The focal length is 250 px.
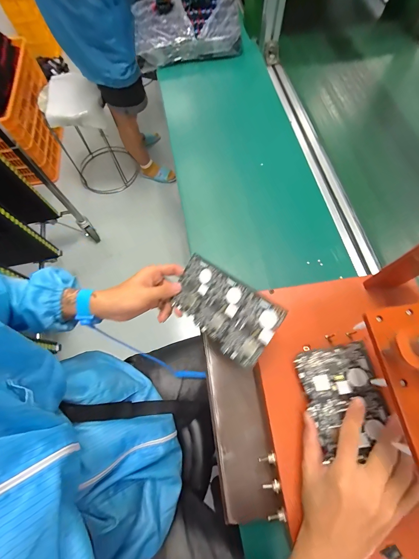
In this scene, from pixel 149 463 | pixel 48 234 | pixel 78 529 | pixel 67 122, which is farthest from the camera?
pixel 48 234

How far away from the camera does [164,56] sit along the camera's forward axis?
70.9 centimetres

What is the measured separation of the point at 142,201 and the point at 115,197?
0.547 feet

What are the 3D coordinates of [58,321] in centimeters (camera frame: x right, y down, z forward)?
(-23.1, 6.3, 38.1)

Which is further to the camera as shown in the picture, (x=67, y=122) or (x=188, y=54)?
(x=67, y=122)

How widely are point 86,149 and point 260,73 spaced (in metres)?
1.06

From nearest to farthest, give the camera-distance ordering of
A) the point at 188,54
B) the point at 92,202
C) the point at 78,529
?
1. the point at 78,529
2. the point at 188,54
3. the point at 92,202

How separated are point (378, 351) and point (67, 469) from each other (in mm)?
325

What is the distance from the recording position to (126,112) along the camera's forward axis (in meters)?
1.17

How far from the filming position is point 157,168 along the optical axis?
1.45m

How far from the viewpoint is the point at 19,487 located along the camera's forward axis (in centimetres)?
19.9

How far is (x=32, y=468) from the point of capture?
0.691 feet

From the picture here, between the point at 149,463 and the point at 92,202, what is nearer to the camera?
the point at 149,463

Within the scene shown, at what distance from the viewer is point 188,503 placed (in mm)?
472

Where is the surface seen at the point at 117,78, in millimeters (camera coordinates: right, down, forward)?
(-368, -806, 1002)

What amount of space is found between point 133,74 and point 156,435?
125.0 cm

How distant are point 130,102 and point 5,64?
1.00m

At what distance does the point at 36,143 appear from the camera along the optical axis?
1.34 meters

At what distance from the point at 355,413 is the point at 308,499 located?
10.1cm

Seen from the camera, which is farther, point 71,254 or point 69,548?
point 71,254

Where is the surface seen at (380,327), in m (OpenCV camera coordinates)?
(0.158, 0.044, 0.231)

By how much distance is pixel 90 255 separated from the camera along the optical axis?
142.0cm

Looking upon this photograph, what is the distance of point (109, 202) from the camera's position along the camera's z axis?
1.51 m
